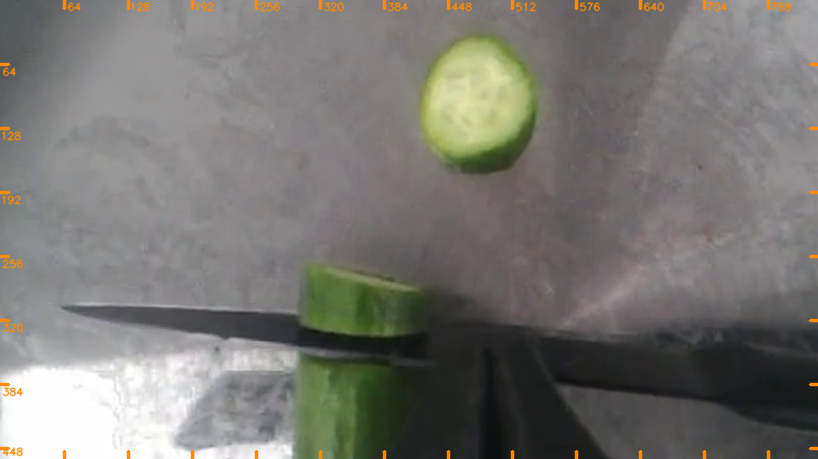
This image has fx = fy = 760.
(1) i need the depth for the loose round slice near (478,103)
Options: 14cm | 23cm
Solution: 14cm
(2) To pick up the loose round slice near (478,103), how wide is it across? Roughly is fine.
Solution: 2cm
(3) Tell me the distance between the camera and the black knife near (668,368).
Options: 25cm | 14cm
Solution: 14cm
